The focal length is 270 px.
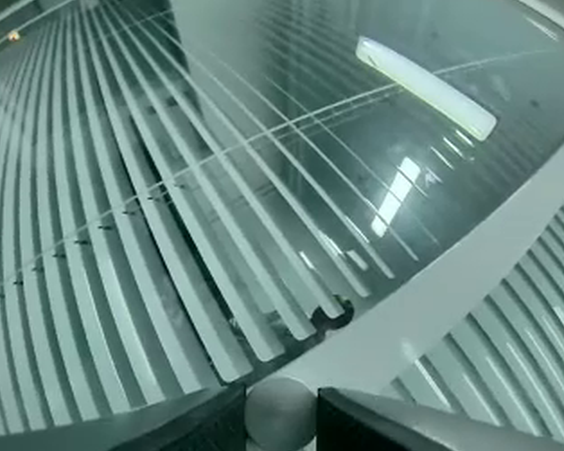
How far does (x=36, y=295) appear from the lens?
161 millimetres

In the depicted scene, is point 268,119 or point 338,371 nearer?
point 338,371

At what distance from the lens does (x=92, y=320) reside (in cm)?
15.3

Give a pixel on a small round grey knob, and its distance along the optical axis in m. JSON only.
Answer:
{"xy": [277, 414], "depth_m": 0.095}

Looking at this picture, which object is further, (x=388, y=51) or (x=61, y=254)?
(x=388, y=51)

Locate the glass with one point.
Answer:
(419, 87)

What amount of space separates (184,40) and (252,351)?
40.3cm

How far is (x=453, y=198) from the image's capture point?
195 millimetres

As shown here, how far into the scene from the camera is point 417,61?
30.0 centimetres

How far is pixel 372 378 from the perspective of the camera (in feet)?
0.34

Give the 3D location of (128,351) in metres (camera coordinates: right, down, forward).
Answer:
(-0.096, 0.077, 0.145)

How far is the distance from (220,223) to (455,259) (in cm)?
15.0

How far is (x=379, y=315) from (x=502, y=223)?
0.344ft

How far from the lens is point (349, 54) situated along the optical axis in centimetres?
30.2

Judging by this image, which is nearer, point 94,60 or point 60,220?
point 60,220

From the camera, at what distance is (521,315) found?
0.14m

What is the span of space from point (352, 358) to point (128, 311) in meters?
0.14

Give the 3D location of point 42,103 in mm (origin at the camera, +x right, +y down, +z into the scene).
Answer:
(-324, -174, 284)

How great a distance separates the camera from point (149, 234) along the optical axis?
0.613 ft
